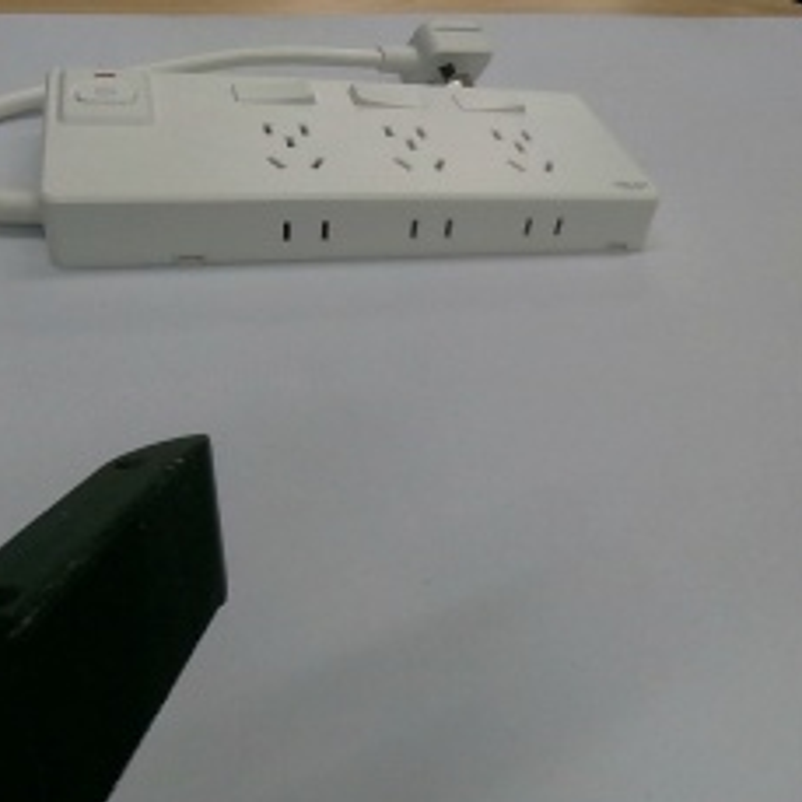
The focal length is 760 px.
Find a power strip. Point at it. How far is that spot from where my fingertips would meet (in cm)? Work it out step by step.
Where the fingertips would meet: pixel (538, 471), depth ≈ 11.4 cm
Power strip: pixel (208, 166), depth ≈ 24.5 cm
Forward = object depth - fingertip depth = 24.5 - 11.4 = 13.1 cm
Right of the fingertips ≈ -9.5 cm
Down from the fingertips ≈ -9.0 cm
Straight-line distance = √(forward² + right² + down²) = √(13.1² + (-9.5)² + (-9.0)²) = 18.5 cm
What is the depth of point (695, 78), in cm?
45.8
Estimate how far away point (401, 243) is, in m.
0.268
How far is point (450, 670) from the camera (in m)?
0.171
